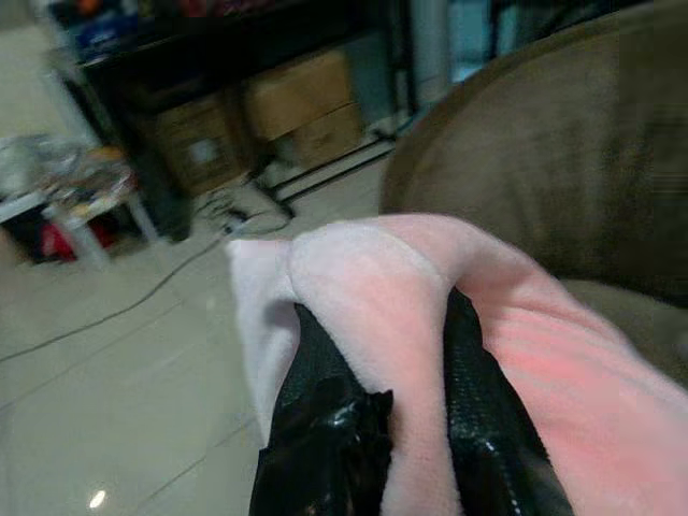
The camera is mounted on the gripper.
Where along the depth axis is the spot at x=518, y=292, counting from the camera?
Depth: 121 millimeters.
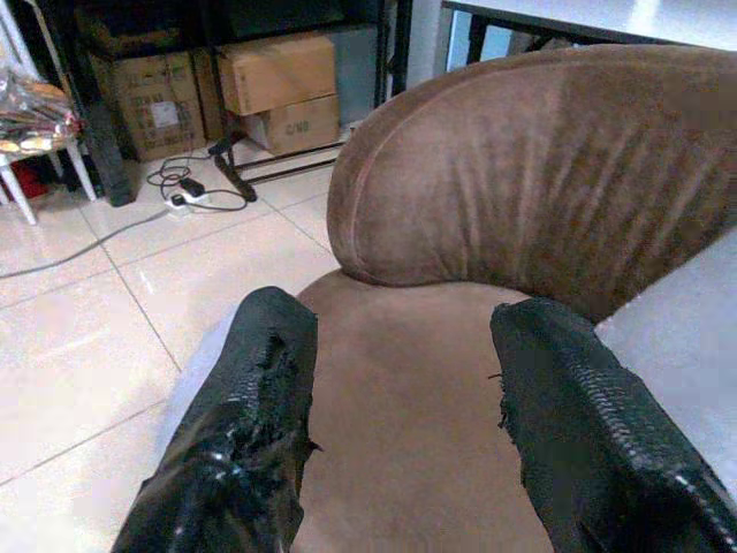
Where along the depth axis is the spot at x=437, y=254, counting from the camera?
Depth: 737 millimeters.
